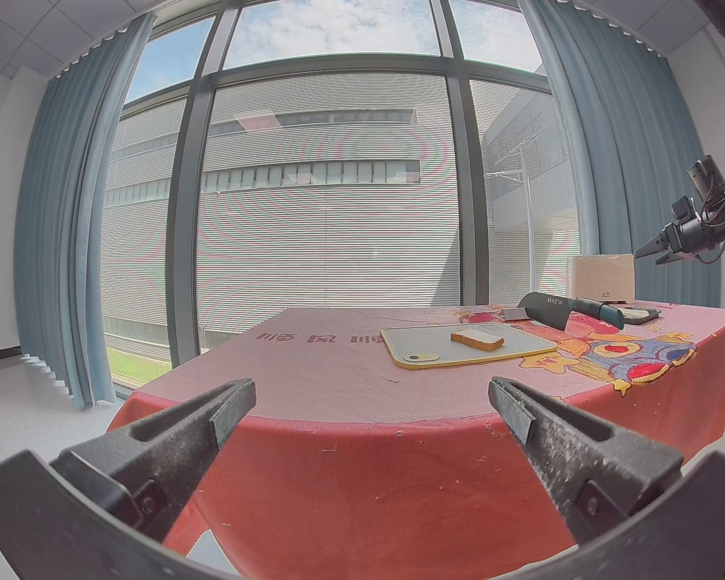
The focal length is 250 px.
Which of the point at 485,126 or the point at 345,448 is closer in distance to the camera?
the point at 345,448

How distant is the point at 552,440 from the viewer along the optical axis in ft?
0.194

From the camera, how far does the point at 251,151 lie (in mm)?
1122

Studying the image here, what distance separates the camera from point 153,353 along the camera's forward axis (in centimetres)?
123.3

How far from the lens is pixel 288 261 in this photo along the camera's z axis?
1.172 m

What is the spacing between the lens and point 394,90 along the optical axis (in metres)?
1.051

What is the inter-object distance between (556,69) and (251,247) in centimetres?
191.8

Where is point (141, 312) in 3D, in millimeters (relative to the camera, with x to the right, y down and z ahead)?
(-1321, 165, 1211)

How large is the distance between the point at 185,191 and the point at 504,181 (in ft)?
5.296

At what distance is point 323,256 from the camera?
116.3 cm

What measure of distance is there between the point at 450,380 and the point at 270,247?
3.604 feet

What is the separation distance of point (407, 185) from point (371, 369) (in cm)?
101.4

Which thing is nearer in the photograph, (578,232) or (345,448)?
(345,448)

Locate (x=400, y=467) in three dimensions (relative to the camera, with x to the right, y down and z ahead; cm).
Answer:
(3.0, 14.3, 17.9)

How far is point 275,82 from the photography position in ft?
3.516

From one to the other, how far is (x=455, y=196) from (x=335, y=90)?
0.837m

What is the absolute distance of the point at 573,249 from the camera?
3.474ft

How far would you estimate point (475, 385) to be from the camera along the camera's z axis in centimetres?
24.8

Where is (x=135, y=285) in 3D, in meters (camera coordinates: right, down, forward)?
(-1.368, 0.008, 1.197)

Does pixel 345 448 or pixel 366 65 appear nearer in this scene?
pixel 345 448

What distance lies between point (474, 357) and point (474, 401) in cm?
11.3
